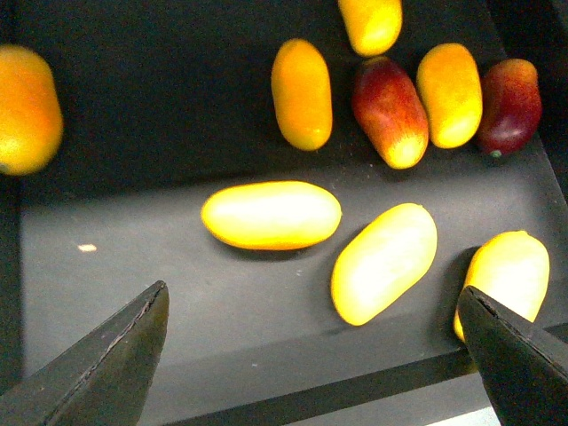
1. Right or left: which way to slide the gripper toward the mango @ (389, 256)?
The mango @ (389, 256)? right.
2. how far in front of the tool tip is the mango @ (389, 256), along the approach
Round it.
Roughly 6 inches.
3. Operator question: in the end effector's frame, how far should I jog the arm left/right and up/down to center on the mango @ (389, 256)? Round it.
You'd move 3 inches right and 4 inches down.
